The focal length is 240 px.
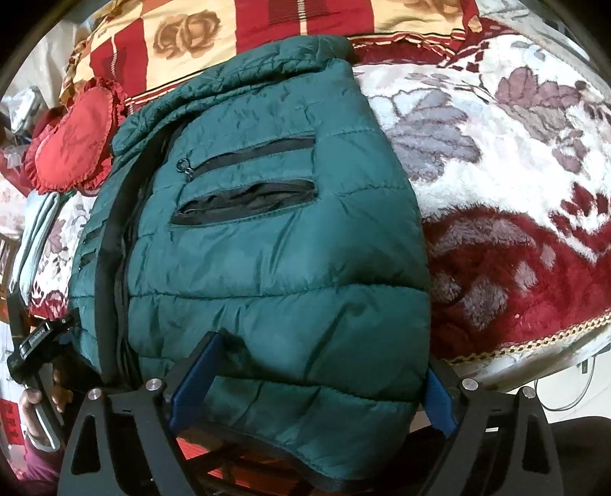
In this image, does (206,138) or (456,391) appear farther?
(206,138)

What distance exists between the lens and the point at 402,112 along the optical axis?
0.554ft

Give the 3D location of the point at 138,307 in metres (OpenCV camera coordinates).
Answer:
(-0.125, 0.041, 0.141)

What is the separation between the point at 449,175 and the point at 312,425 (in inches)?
6.29

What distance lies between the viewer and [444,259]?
0.113 m

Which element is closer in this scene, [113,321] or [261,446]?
[261,446]

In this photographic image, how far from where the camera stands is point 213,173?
0.160m

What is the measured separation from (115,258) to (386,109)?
0.285 metres

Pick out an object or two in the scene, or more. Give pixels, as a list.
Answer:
- red heart cushion (73, 141)
- checked rose blanket (191, 34)

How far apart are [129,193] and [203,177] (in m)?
0.120

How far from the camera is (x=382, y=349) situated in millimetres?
78

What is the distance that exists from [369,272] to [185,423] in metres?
0.090

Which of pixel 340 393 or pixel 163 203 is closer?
pixel 340 393

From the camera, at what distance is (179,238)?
143mm

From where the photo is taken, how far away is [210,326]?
0.114m

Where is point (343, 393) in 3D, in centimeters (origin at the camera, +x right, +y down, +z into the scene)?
(1.5, 5.6, 7.7)

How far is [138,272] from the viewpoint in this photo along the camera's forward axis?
0.483ft

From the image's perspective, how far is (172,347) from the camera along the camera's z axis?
12.4cm
